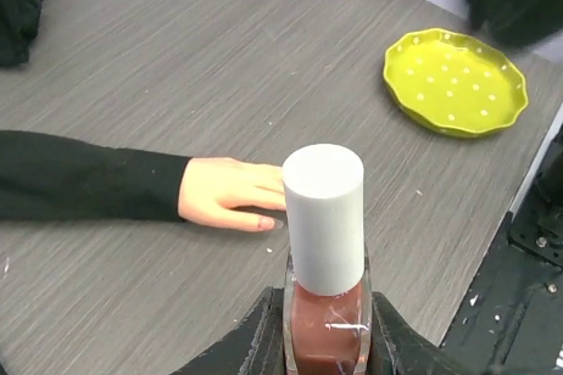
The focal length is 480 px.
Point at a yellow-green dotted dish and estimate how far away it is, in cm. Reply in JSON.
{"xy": [458, 85], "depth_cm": 63.9}
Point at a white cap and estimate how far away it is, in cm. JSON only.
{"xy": [323, 173], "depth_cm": 8.7}
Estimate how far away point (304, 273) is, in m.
0.102
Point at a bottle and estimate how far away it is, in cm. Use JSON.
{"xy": [328, 298], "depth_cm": 10.6}
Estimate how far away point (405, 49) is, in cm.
65.7
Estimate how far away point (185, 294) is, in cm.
44.2
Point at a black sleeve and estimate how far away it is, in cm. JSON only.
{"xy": [3, 175], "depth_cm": 42.9}
